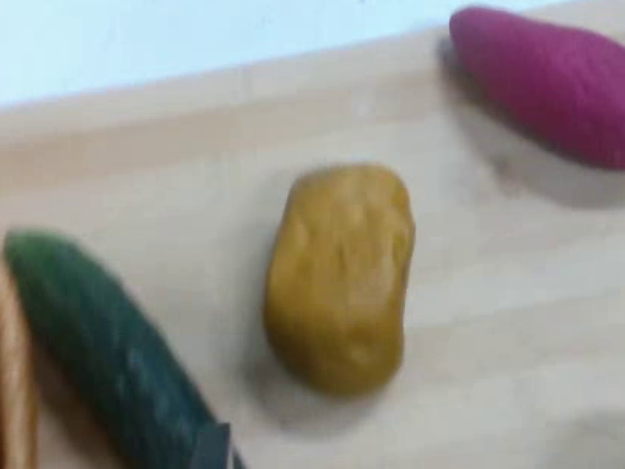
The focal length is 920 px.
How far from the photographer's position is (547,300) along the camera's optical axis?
0.384 metres

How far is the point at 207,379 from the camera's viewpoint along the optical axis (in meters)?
0.371

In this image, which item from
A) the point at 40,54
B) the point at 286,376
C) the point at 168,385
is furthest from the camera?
the point at 40,54

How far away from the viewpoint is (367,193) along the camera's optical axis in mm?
355

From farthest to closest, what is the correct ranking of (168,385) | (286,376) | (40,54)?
1. (40,54)
2. (286,376)
3. (168,385)

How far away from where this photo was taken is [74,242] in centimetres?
36.8

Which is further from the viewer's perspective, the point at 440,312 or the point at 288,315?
the point at 440,312

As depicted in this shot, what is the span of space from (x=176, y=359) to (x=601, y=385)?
0.550 ft

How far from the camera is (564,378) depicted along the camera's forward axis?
37.1cm

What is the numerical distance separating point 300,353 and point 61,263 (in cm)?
9.9

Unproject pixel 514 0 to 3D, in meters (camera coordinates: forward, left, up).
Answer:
(0.470, -0.099, 0.115)

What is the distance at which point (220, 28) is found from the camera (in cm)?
46.6

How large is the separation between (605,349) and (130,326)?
189mm

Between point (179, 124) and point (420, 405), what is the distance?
0.548ft

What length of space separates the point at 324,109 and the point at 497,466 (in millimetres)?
175

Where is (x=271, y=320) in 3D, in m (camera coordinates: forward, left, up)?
(0.342, 0.015, -0.032)

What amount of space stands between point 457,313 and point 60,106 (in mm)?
204

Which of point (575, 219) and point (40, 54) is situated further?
point (40, 54)

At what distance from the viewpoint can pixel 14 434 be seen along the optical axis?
0.295 m

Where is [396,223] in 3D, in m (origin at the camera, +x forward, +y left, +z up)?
(0.350, -0.032, 0.004)

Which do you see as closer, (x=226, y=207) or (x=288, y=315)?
(x=288, y=315)

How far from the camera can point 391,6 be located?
0.471m

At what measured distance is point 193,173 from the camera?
0.412 meters
